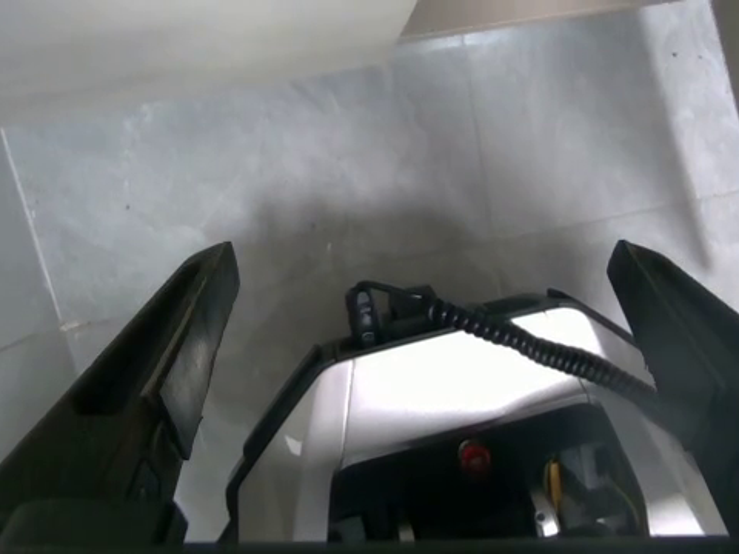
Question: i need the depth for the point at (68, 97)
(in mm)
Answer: 433 millimetres.

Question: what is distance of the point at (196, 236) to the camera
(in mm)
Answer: 644 millimetres.

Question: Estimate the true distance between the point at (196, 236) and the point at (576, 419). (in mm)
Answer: 491 millimetres.

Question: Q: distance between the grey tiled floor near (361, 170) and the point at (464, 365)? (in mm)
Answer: 318 millimetres.

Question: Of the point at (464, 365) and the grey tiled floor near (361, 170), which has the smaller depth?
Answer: The point at (464, 365).

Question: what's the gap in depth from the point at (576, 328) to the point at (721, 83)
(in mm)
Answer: 234 millimetres.

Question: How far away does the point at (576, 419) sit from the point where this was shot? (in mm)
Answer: 457 millimetres.

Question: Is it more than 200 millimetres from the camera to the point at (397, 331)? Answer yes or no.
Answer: Yes.

